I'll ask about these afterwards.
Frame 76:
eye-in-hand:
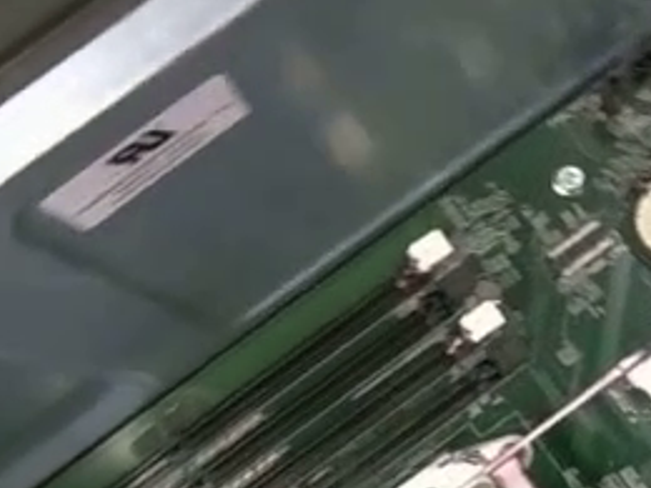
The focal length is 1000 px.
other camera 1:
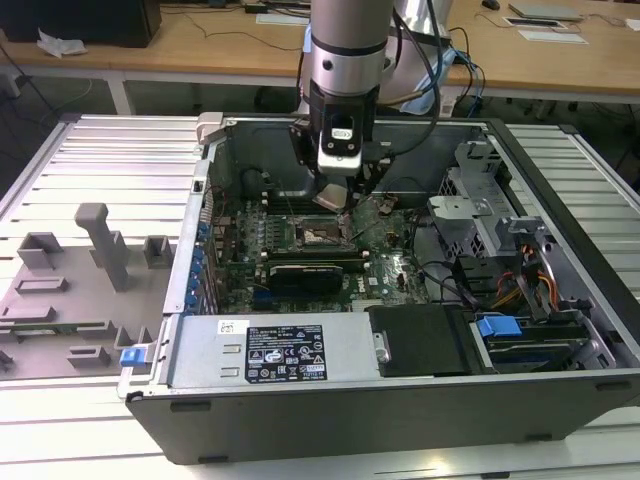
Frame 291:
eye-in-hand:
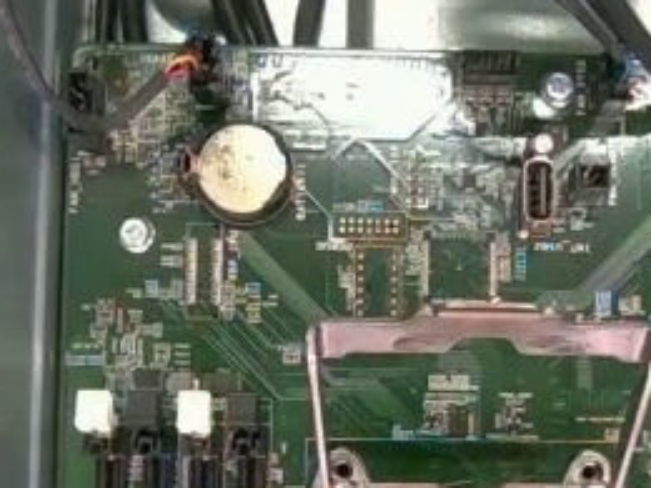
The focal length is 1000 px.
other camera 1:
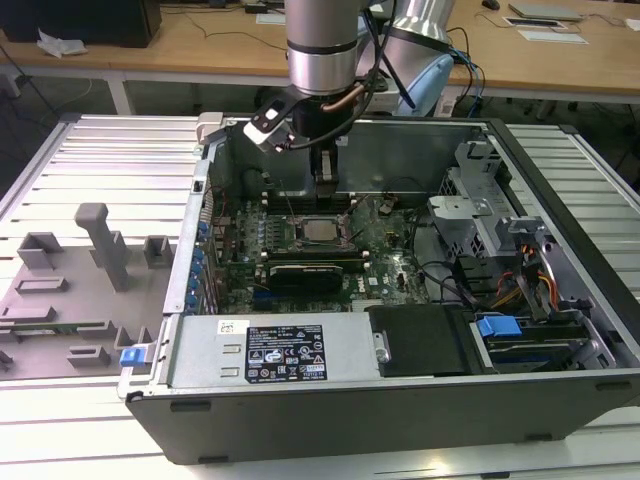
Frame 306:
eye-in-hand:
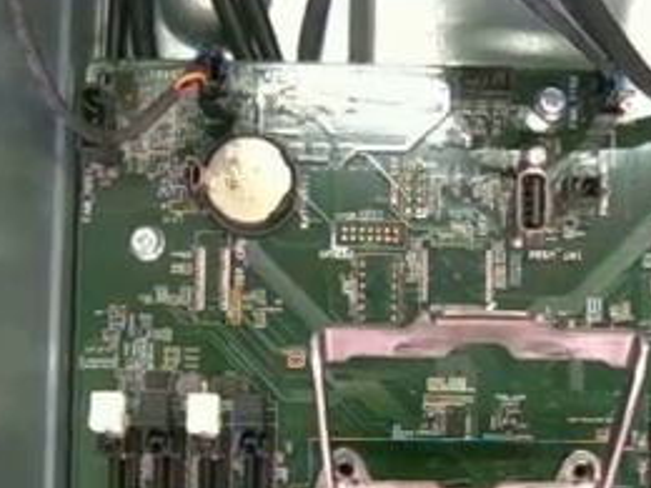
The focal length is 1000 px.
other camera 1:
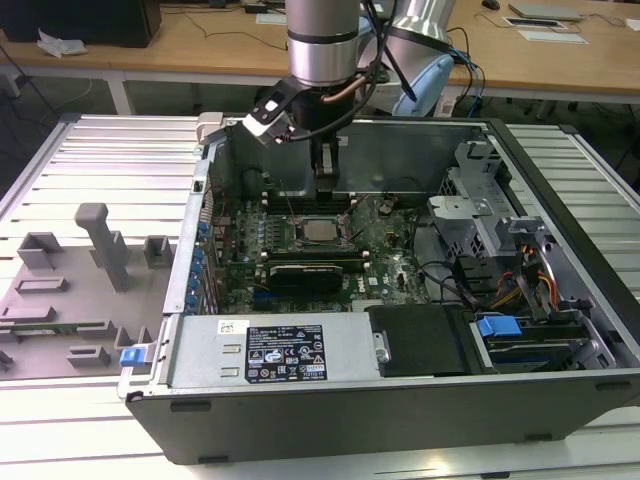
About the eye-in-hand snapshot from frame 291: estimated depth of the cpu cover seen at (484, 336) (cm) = 22.1
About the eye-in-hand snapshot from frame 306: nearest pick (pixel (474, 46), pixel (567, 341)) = pixel (567, 341)
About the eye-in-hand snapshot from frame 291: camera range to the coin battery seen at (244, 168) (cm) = 22.6
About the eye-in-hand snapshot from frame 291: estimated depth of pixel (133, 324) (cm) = 22.8
